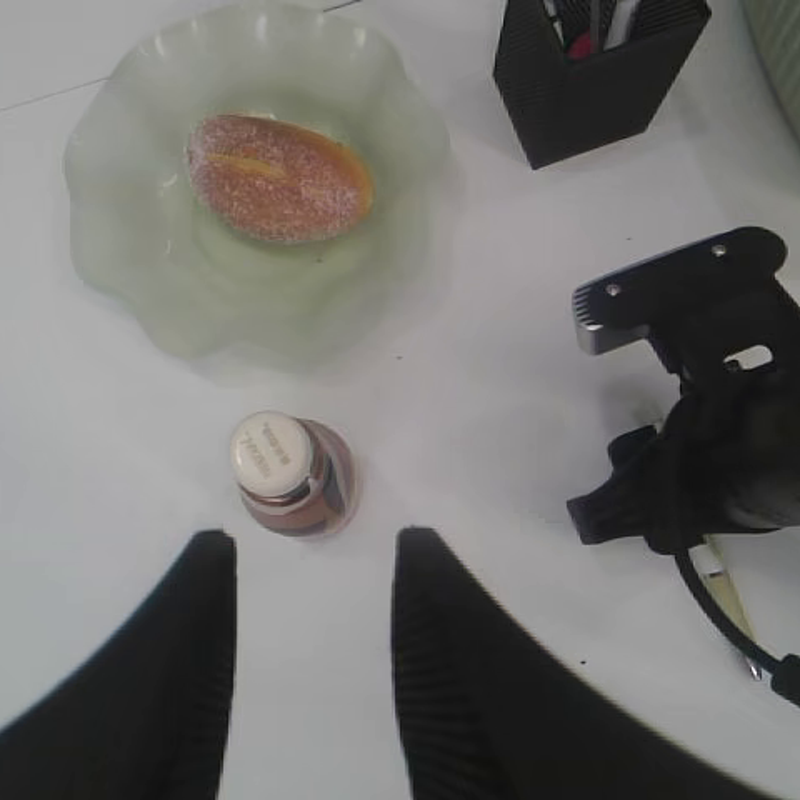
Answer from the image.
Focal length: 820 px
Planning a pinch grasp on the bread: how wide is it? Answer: 6.6 cm
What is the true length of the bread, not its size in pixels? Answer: 11.0 cm
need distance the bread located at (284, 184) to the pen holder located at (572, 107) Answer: 15.8 cm
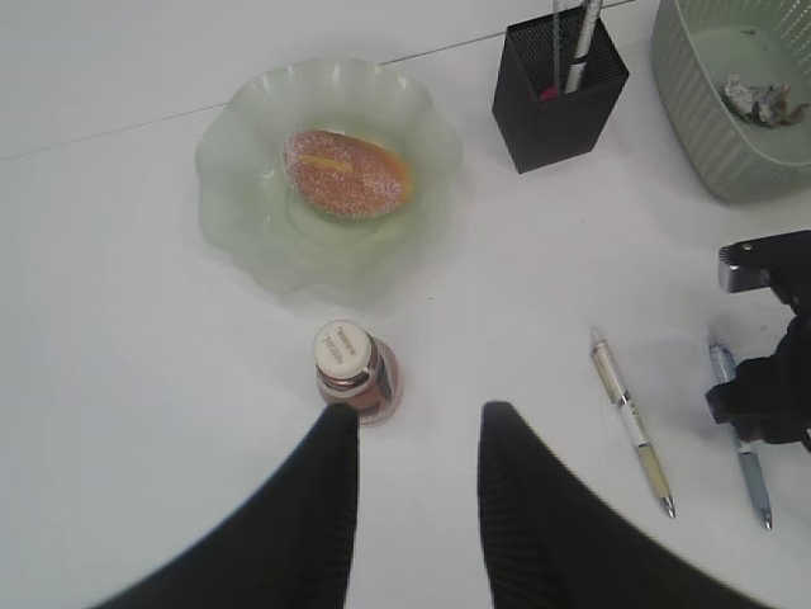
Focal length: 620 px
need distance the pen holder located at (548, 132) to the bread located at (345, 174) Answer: 16.6 cm
